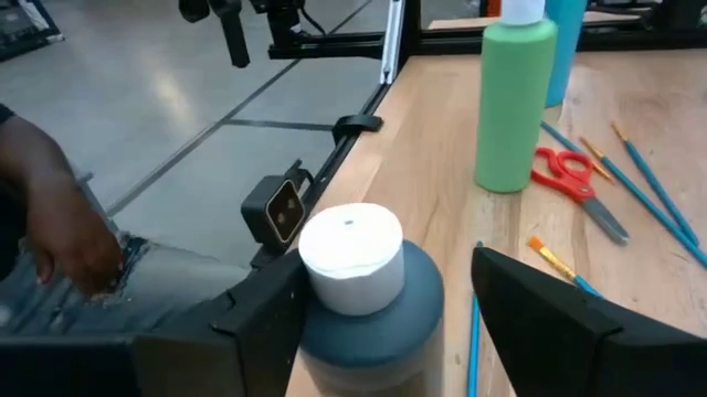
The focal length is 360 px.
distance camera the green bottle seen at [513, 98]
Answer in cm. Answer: 26.4 centimeters
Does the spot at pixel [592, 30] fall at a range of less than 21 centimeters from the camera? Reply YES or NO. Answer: NO
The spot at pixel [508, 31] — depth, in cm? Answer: 24.3 centimeters
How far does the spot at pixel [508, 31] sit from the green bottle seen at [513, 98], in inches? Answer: 1.9 inches
